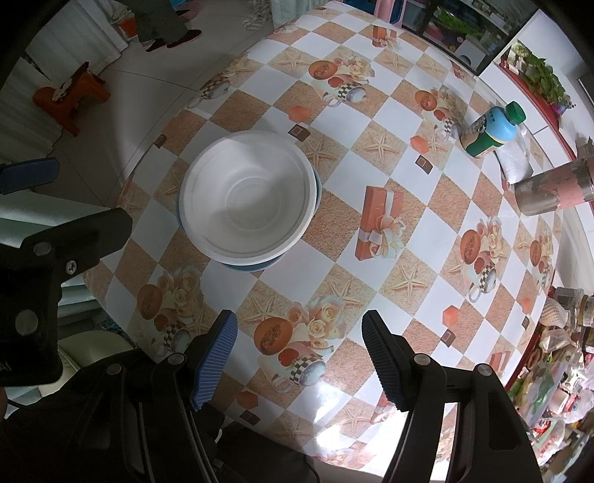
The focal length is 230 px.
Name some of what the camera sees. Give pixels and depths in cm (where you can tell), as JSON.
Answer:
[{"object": "blue plate", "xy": [245, 268], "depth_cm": 21.5}, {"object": "folded white cloth", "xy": [514, 165]}]

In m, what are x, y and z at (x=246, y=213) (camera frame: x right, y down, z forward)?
(-0.058, -0.044, 0.241)

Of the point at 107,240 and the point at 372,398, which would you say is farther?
the point at 372,398

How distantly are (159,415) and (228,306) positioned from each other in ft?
0.715

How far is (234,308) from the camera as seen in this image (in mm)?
260

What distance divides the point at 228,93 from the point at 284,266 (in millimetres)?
262

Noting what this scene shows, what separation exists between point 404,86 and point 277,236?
1.072ft

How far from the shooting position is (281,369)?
0.847 feet

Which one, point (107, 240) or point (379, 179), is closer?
point (107, 240)

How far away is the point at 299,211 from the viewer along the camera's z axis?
0.206 meters

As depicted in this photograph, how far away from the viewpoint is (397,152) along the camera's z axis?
0.876 feet

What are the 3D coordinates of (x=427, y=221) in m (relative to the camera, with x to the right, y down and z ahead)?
(0.167, -0.042, 0.263)

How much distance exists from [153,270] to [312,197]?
226mm

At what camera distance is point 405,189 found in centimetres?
26.5

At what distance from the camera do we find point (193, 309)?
0.260 m

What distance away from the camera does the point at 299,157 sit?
201 millimetres

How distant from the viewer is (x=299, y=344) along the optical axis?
0.259 meters
